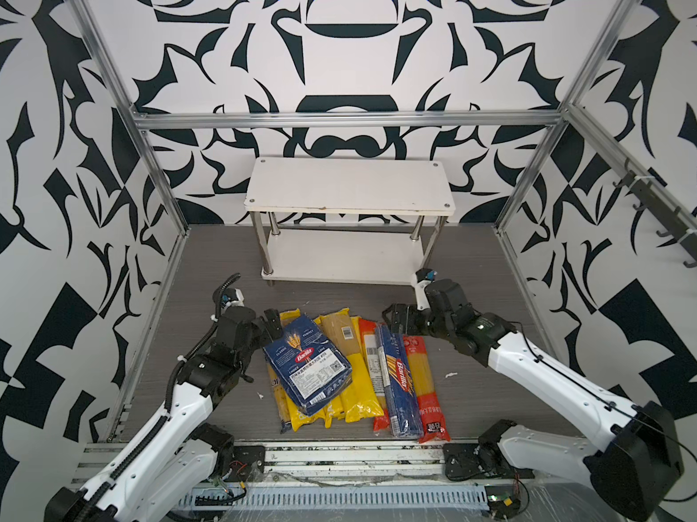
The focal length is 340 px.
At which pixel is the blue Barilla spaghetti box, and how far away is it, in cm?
(401, 388), 80.4 cm
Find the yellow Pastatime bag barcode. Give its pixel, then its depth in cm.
(362, 401), 77.8 cm
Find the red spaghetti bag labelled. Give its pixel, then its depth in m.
(372, 332), 0.918 m
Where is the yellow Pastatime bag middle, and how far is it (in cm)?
(336, 409), 79.0 cm
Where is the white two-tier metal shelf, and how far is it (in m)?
(365, 221), 1.269 m
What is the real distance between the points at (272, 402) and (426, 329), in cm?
41.9
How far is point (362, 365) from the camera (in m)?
0.848
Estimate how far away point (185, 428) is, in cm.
50.9
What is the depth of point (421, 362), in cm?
87.3
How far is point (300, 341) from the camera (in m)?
0.822
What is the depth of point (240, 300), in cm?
73.1
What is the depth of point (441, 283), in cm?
63.6
